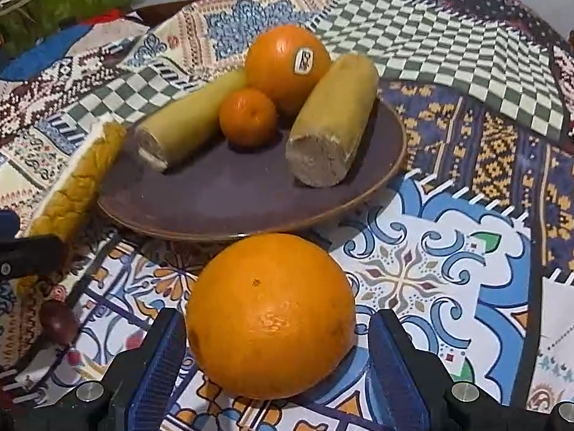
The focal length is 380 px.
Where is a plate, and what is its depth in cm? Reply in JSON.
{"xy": [225, 193], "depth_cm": 21.5}
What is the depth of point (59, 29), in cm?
97.4
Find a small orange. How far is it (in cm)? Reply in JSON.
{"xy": [287, 60], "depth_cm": 22.8}
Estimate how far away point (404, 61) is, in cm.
29.4
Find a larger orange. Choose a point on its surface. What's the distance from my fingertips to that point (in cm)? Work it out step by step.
Where the fingertips would meet: pixel (277, 330), depth ≈ 12.9 cm
Larger orange: pixel (270, 310), depth ≈ 11.8 cm
Ahead = object depth - fingertip depth = 11.8 - 12.9 = -1.1 cm
Right of the fingertips ≈ -0.2 cm
Down from the fingertips ≈ -1.0 cm
Total distance = √(ahead² + right² + down²) = √((-1.1)² + (-0.2)² + (-1.0)²) = 1.5 cm
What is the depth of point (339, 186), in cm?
19.6
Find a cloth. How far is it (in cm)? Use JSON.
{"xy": [523, 252], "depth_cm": 16.5}
